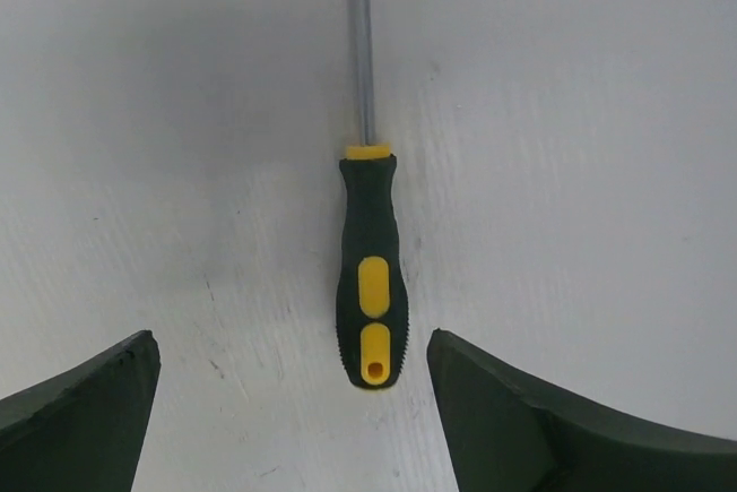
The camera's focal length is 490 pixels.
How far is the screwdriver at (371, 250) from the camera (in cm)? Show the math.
Real size ≈ 13.8 cm
Edges: (371, 36), (371, 389)
Size in pixels = 389 - 36 = 353 px
Distance from the camera = focal length * real size / size in pixels = 490 * 13.8 / 353 = 19.2 cm
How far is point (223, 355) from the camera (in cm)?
23.2
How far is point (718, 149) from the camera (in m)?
0.195
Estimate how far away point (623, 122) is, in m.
0.191
